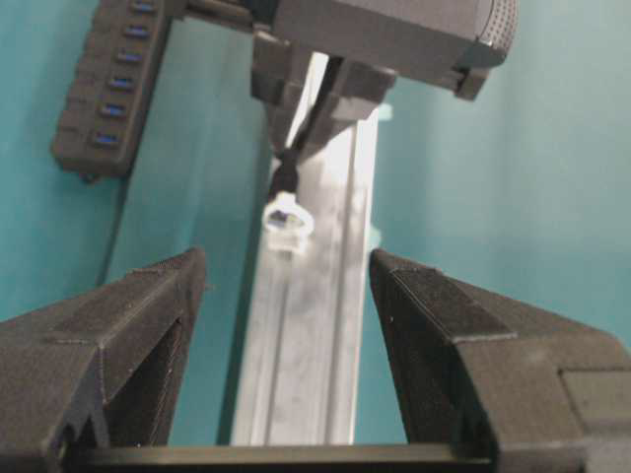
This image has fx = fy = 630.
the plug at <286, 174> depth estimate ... 13.4 in.
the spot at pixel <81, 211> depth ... 15.1 in.
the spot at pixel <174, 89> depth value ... 16.3 in.
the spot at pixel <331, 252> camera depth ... 13.9 in.
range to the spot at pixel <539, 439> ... 2.7 in.
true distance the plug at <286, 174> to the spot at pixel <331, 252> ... 2.0 in.
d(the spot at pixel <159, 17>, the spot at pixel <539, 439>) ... 15.9 in.
